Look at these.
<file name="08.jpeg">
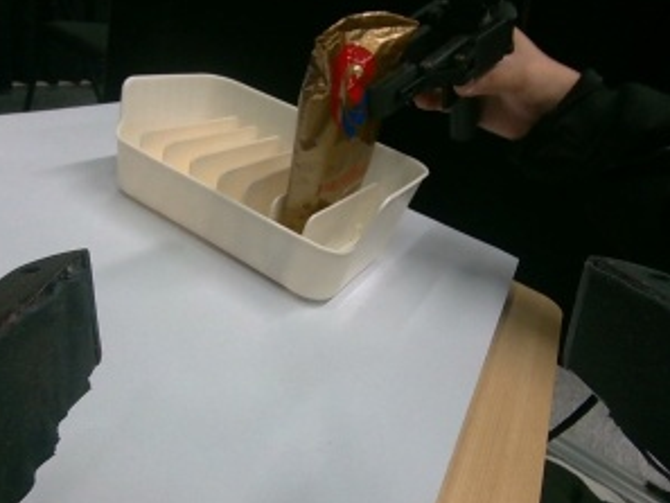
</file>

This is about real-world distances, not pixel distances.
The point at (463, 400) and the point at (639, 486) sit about 1222 mm from each other.
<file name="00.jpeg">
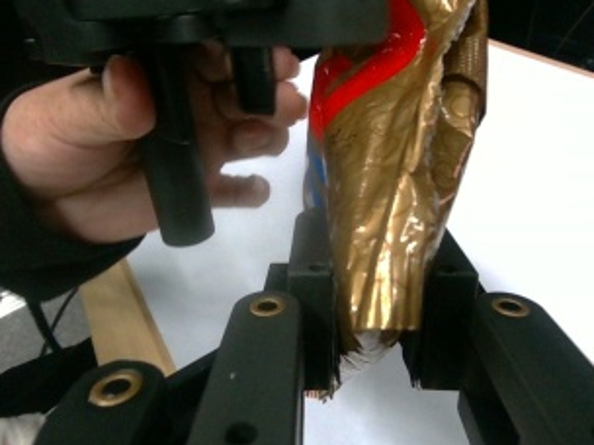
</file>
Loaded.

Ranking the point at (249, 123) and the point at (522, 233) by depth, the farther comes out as the point at (522, 233).
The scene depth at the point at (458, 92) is 79 mm.
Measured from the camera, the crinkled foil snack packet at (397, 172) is 73 mm away.
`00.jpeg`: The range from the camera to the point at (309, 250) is 83 mm.
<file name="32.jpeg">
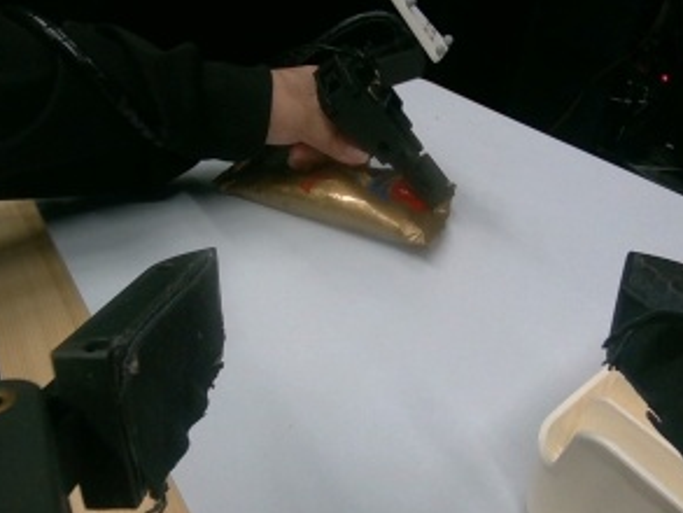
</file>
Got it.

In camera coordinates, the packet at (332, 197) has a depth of 393 mm.
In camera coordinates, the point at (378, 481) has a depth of 239 mm.
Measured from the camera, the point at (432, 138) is 549 mm away.
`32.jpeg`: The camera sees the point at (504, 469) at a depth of 245 mm.
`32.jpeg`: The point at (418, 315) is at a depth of 331 mm.
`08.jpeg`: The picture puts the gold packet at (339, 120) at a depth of 330 mm.
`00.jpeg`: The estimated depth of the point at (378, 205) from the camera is 73 mm.
